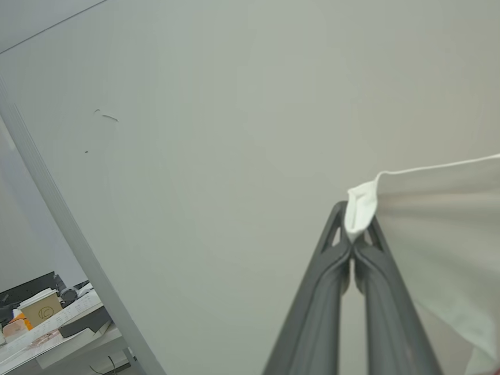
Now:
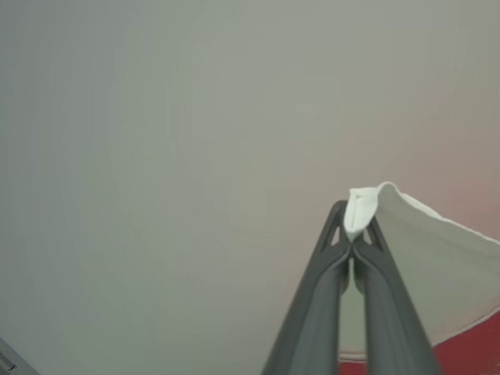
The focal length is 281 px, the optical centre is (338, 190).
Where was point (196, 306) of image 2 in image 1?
out of view
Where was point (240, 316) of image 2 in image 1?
out of view
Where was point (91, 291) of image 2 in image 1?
out of view
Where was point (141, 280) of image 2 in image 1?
out of view
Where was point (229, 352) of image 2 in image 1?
out of view
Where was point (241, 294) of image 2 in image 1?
out of view
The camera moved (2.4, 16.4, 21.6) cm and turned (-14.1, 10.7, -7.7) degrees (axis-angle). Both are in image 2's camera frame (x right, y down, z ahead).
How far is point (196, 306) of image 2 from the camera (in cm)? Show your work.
In image 1: out of view, so can't triangulate
Depth ≈ 31.9 cm
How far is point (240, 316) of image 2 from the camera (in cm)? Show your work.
In image 1: out of view, so can't triangulate
Depth ≈ 33.7 cm
